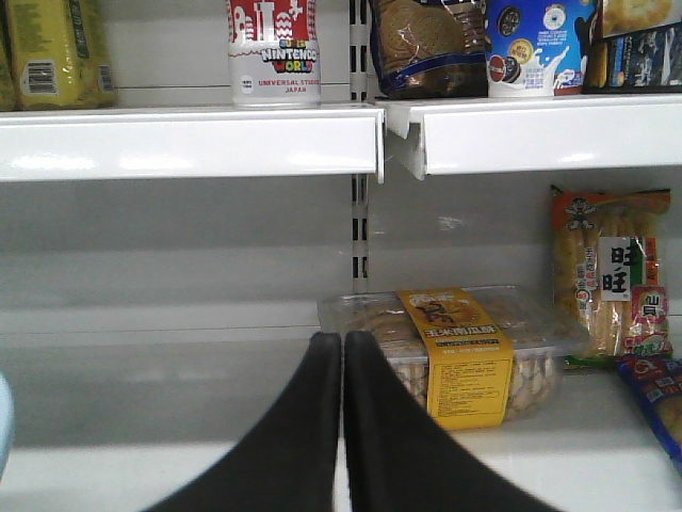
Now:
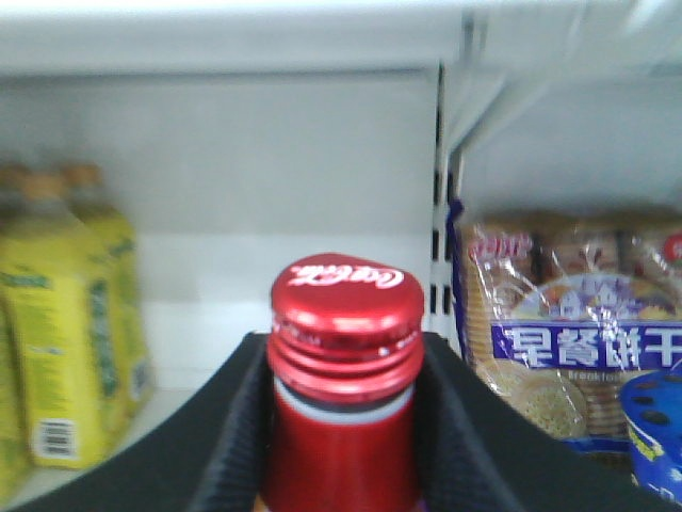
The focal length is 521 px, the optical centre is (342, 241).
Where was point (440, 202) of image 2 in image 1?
out of view
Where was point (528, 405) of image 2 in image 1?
[420, 29]
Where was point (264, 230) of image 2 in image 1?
out of view
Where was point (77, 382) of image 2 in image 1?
[56, 26]
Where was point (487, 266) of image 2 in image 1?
out of view
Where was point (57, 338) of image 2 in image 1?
out of view
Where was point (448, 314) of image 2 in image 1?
[363, 21]
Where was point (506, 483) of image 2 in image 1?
on the gripper
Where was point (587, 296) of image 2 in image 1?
out of view
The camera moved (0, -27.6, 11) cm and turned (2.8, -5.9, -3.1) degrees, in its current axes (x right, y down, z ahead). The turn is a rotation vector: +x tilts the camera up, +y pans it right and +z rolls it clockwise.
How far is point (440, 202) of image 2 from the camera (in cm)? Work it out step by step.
Same point in image 1: out of view, so can't triangulate
Depth ~ 43.9 cm
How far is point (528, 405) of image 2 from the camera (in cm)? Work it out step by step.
Same point in image 1: (420, 29)
Lens distortion: small
Corrected for the turn = (420, 29) rotated by (-2.8, 5.9, 3.1) degrees = (485, 60)
Disparity in y = 60 - 405 = -345 px
Pixels from centre = 60 - 241 = -181 px
Depth = (focal length * move down - pixels from centre * move ahead) / disparity = (521 * (-27.6) - (-181) * 11) / (-345) = (-14379.6 - (-1991)) / (-345) = -12388.6 / (-345) = 35.9 cm
